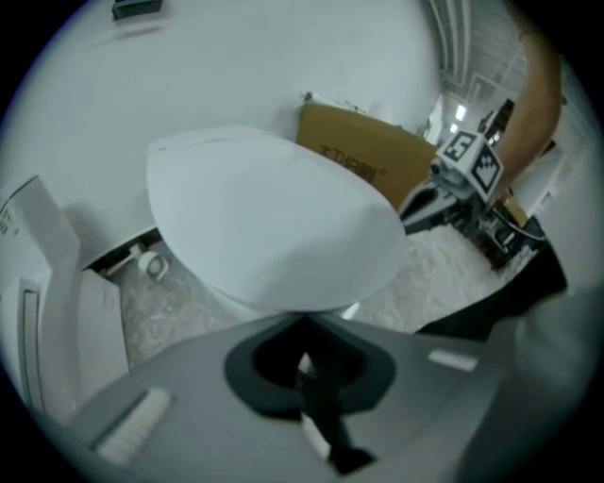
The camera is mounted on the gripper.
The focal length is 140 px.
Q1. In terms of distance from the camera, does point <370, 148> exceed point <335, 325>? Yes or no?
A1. yes

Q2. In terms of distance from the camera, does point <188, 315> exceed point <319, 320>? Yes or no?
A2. yes

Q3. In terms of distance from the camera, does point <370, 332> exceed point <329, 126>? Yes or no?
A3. no

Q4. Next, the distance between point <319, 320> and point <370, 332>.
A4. 0.038m

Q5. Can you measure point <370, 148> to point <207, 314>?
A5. 0.936m

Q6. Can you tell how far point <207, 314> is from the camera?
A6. 0.455m

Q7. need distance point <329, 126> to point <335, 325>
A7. 0.797m

